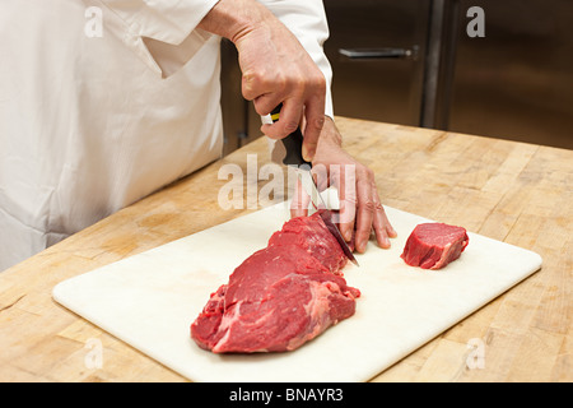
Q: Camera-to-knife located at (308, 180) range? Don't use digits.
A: Four feet
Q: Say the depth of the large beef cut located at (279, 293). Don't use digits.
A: Four feet
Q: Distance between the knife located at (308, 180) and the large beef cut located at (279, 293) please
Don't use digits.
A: One foot
